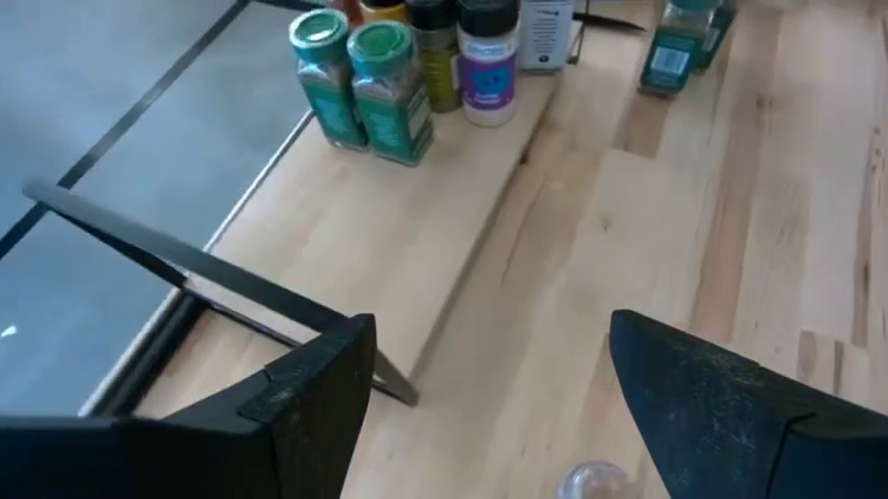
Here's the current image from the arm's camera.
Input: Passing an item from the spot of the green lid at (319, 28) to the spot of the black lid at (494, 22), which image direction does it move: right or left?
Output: Right
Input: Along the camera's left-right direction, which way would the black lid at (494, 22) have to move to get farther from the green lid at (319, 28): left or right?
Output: Right
